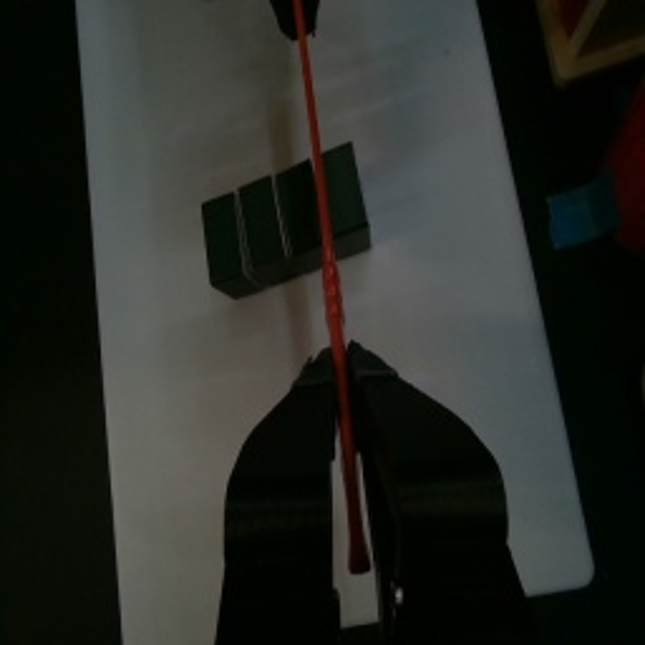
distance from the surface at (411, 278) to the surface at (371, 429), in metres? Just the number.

0.168

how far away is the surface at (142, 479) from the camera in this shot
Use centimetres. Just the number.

26.3

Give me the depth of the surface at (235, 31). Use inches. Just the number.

11.7

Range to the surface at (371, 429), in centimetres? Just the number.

9.2

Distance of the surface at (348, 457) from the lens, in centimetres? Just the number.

11.4

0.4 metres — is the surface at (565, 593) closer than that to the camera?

yes

